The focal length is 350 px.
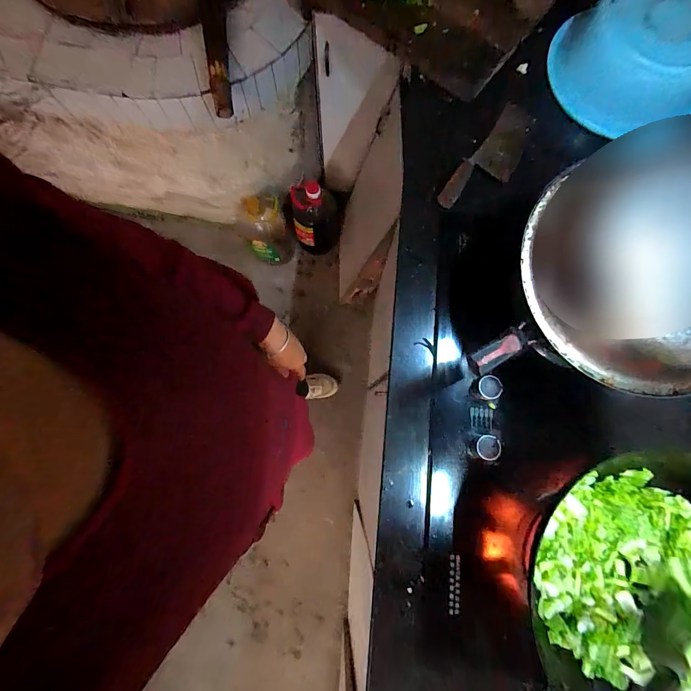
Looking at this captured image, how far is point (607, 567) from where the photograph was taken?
0.458 m

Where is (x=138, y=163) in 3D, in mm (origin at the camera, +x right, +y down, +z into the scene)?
(-598, -525, 1019)

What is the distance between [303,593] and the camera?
124.8cm

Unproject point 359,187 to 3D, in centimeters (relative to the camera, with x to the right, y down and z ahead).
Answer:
(4.7, -53.2, 118.2)

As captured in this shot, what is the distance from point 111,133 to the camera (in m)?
0.893

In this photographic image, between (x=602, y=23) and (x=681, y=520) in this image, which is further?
(x=602, y=23)

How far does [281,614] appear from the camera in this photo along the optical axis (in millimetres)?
1233

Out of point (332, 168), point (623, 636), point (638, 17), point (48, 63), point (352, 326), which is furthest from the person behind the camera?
point (352, 326)

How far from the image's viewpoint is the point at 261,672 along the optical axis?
1141 mm

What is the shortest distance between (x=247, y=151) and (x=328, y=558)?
4.423 feet

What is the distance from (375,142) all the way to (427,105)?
34.1cm

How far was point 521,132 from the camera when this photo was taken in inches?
26.07

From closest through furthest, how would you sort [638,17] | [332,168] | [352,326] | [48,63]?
1. [638,17]
2. [48,63]
3. [332,168]
4. [352,326]

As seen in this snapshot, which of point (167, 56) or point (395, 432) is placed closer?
point (395, 432)

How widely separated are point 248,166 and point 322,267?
18.38 inches

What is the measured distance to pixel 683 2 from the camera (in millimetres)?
589

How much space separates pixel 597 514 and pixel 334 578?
1.055m

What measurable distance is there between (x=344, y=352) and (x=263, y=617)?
94.9cm

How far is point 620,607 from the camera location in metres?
0.446

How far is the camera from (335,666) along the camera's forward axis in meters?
1.138

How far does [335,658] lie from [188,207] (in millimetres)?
1605

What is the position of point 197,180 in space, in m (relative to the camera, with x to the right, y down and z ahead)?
(-0.454, -0.507, 1.080)

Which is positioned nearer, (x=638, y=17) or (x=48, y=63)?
(x=638, y=17)
